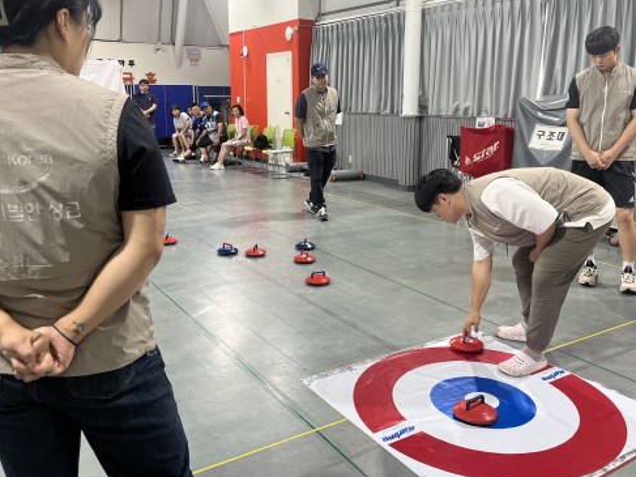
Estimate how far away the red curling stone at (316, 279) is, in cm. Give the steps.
Edges: (305, 280), (330, 280)
True size ≈ 18.1 cm
Apparent size = 330 - 305 = 25 px
Focal length ≈ 570 px
Distance from the camera = focal length · true size / apparent size = 570 · 18.1 / 25 = 412.7 cm
